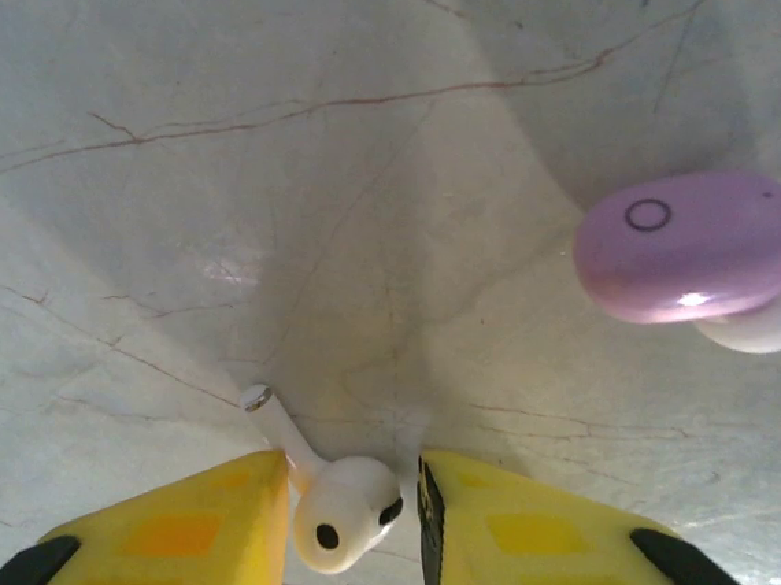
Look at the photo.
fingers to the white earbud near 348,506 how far The gap is 0.6 cm.
